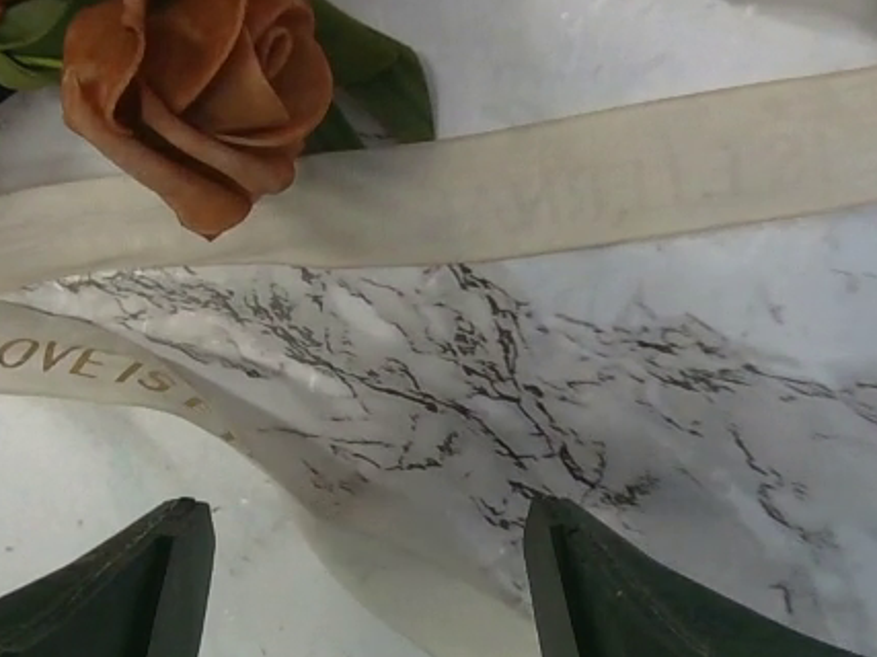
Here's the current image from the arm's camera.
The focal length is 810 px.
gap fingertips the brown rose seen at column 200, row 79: 7.9 cm
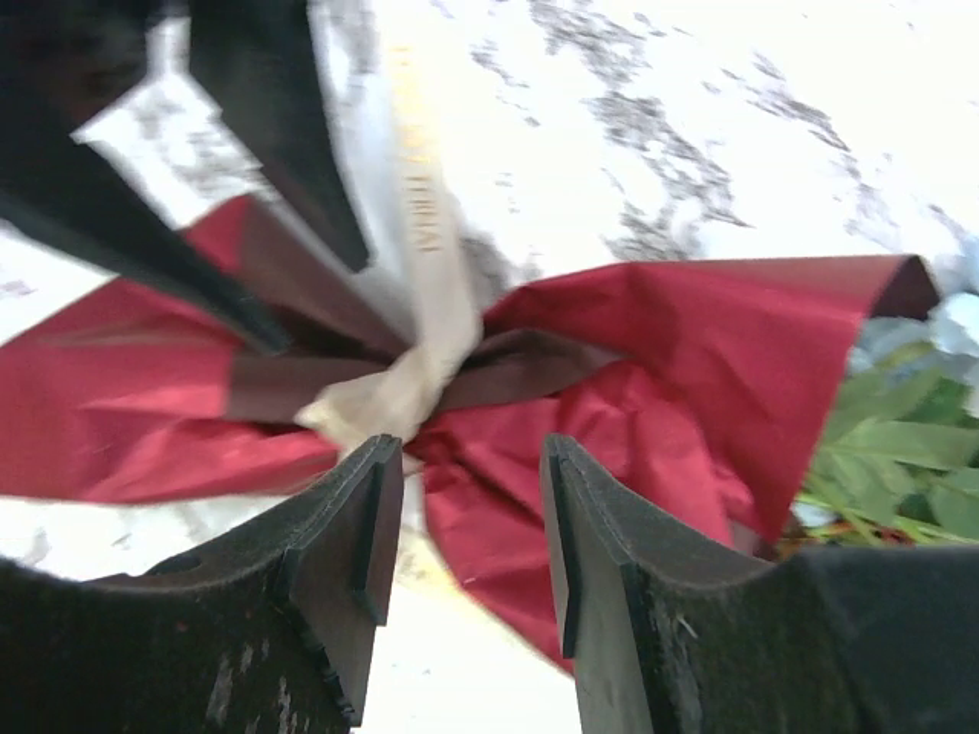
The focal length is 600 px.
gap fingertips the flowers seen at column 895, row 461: 15.0 cm
